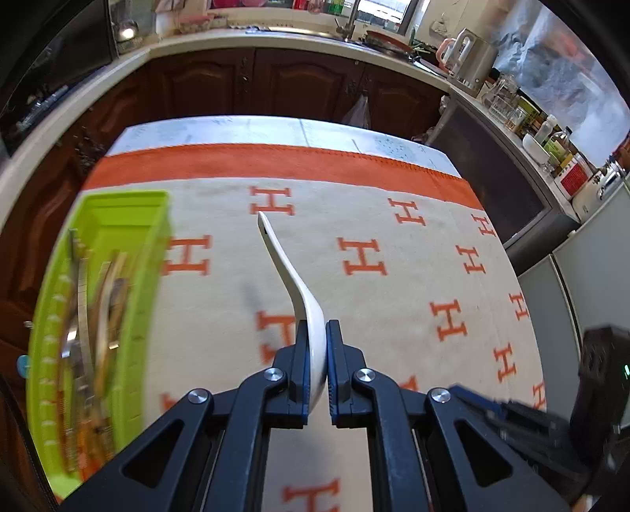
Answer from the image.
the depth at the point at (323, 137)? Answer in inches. 14.1 in from the camera.
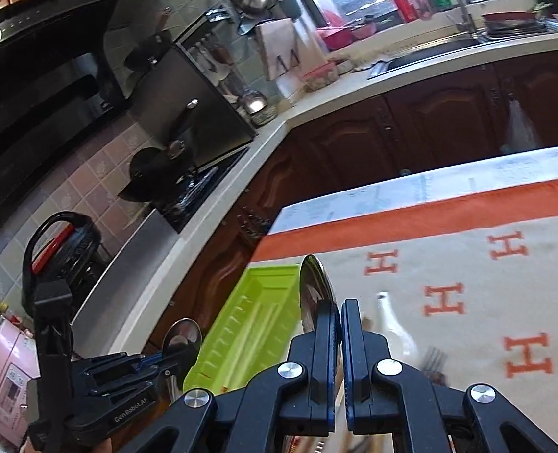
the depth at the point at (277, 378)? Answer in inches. 3.0 in from the camera.
